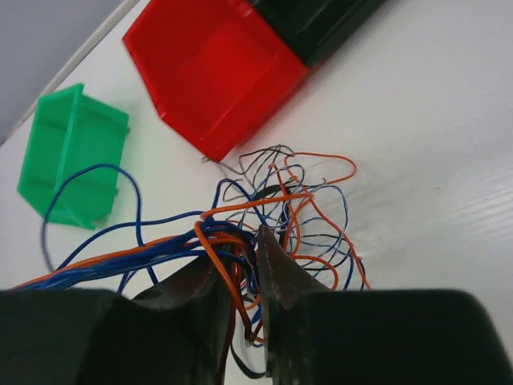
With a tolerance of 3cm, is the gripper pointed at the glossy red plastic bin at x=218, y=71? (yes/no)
no
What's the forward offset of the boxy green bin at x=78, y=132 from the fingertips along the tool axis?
22.7cm
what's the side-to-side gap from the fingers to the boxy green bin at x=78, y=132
left: 21.4cm
